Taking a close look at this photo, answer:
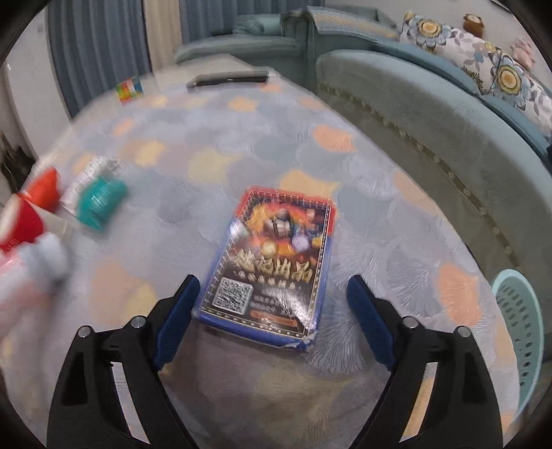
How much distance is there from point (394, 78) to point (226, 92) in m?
0.64

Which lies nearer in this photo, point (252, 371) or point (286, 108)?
point (252, 371)

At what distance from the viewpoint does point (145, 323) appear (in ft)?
0.22

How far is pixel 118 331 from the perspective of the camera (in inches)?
2.39

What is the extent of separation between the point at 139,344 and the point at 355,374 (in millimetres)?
102

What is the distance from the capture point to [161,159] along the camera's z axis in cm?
19.7

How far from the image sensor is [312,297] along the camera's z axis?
0.09 metres

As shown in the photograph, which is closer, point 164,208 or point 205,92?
point 164,208

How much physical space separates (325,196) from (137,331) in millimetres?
148

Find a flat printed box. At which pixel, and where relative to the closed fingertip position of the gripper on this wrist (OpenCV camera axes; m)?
[272,263], offset (-0.003, -0.017, -0.024)

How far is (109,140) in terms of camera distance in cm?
24.3

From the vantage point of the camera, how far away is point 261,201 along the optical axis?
131 mm

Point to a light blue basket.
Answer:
[521,318]

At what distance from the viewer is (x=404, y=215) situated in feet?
0.49

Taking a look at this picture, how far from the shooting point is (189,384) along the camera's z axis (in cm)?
8.2

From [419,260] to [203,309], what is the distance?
0.14 m

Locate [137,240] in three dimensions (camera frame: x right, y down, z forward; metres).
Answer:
(-0.105, 0.012, 0.136)

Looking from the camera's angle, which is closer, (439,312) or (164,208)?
(439,312)

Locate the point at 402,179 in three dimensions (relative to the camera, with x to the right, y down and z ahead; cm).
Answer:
(12.0, -4.3, 17.4)
